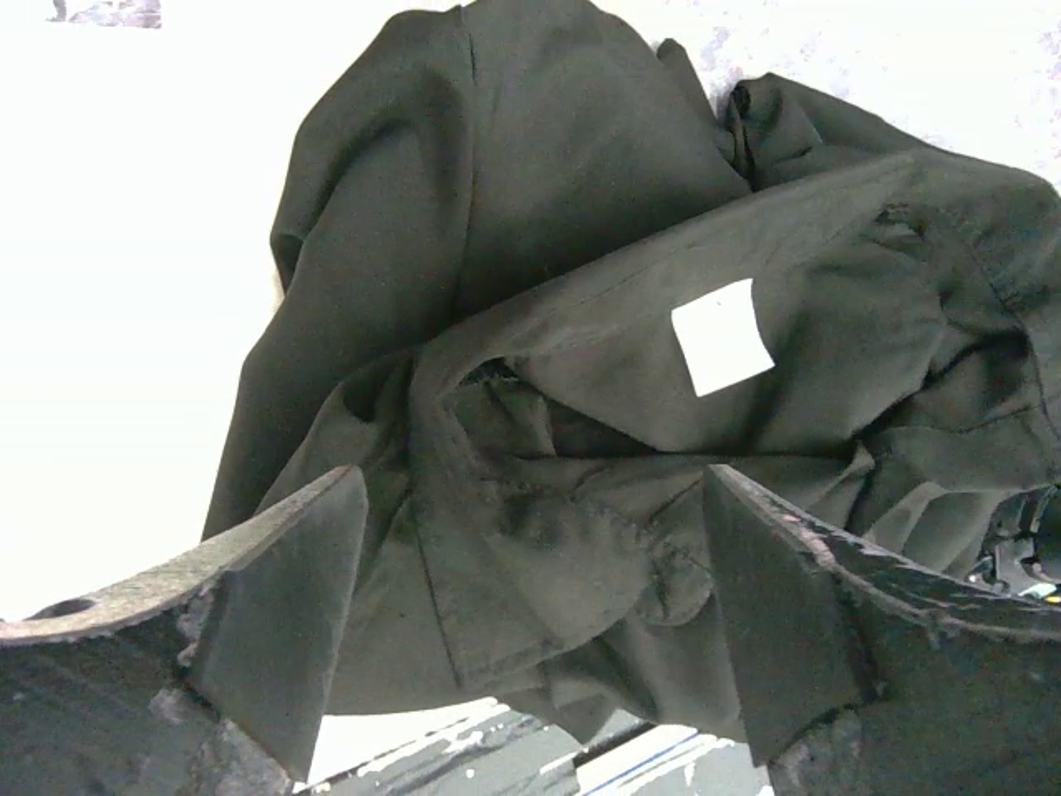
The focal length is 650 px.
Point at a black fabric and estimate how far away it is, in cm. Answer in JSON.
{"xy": [521, 183], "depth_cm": 19.6}
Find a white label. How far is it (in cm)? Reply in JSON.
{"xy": [717, 327], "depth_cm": 21.4}
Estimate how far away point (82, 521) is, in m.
0.196
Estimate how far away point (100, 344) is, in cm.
19.3
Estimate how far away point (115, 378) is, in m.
0.196
